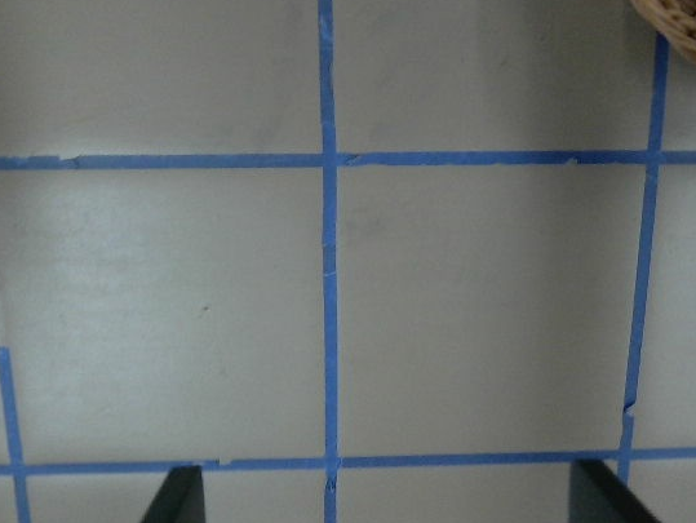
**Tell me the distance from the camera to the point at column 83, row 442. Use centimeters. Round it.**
46

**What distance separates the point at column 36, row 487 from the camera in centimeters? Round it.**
47

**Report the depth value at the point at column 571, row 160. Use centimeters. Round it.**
43

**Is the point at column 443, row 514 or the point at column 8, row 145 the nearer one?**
point at column 8, row 145

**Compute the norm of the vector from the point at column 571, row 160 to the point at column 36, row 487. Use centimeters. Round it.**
48

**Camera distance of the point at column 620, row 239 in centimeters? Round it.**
45

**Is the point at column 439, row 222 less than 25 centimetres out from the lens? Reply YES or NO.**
NO

